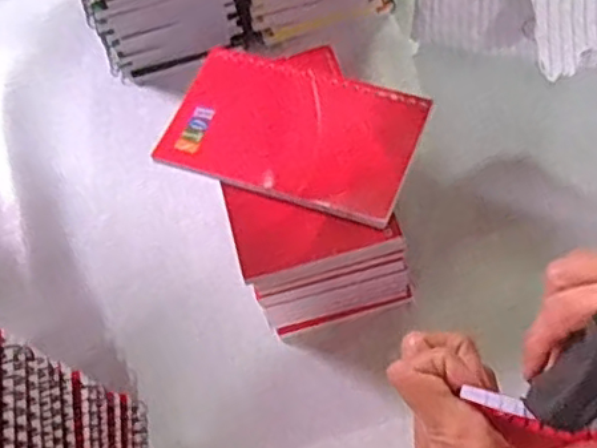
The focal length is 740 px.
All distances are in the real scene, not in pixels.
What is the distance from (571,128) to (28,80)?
37.4 cm

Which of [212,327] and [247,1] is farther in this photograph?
[247,1]

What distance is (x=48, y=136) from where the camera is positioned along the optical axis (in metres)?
0.519

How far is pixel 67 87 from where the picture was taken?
53.4cm

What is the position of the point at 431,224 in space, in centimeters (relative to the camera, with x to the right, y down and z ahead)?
(8.0, 0.0, 44.2)

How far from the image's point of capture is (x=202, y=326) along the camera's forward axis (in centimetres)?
43.3

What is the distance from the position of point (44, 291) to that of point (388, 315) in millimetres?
211

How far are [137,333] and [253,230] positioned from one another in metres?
0.112

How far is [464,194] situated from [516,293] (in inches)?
2.85

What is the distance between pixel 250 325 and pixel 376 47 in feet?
0.738

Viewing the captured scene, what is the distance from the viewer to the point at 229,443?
39.8 cm

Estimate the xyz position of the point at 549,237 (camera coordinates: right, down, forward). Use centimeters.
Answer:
(14.9, 0.8, 42.8)

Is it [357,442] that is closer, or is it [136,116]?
[357,442]

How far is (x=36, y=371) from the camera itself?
31.4 centimetres

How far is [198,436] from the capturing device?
15.79 inches

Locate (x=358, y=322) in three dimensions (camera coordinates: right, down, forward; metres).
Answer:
(0.035, 0.057, 0.422)

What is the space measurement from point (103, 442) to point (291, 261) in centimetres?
12.5

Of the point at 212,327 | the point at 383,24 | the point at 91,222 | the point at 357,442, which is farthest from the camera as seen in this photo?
the point at 383,24

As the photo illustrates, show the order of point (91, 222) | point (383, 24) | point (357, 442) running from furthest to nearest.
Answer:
point (383, 24), point (91, 222), point (357, 442)

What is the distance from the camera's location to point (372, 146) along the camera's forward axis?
0.386m

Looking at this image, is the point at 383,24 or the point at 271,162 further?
the point at 383,24

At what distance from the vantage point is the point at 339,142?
391 mm
